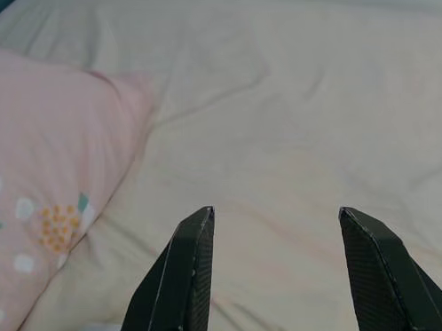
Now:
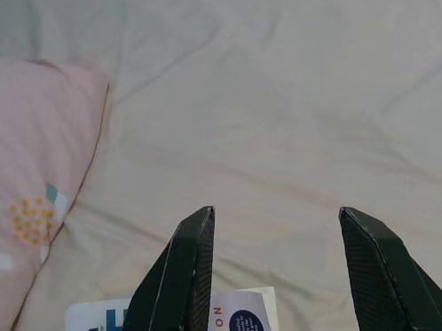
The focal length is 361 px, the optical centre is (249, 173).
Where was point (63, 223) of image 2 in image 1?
[86, 233]
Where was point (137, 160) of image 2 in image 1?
[167, 185]
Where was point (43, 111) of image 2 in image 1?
[91, 122]
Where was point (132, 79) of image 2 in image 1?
[176, 105]
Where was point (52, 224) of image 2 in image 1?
[76, 234]
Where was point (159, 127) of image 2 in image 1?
[194, 157]
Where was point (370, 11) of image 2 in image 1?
[411, 85]
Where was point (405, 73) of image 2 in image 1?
[437, 152]
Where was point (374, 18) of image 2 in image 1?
[415, 93]
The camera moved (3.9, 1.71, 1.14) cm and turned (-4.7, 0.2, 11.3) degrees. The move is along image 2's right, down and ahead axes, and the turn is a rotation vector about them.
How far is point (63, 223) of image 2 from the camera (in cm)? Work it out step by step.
Same point in image 1: (86, 233)
Lens distortion: small
With the camera's turn undone = (86, 233) rotated by (4.7, -0.2, -11.3) degrees = (99, 234)
Parallax in x = 99 − 63 = 36 px
Pixels from centre = 99 − 249 = -150 px
Depth = (focal length × move right − pixels from centre × move ahead) / parallax = (361 × 3.9 − (-150) × 1.14) / 36 = (1407.9 − (-171)) / 36 = 1578.9 / 36 = 43.9 cm
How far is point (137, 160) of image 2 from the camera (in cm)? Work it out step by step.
Same point in image 1: (167, 185)
Lens distortion: small
With the camera's turn undone = (167, 185) rotated by (4.7, -0.2, -11.3) degrees = (167, 172)
Parallax in x = 167 − 137 = 30 px
Pixels from centre = 167 − 249 = -82 px
Depth = (focal length × move right − pixels from centre × move ahead) / parallax = (361 × 3.9 − (-82) × 1.14) / 30 = (1407.9 − (-93.48)) / 30 = 1501.38 / 30 = 50.0 cm
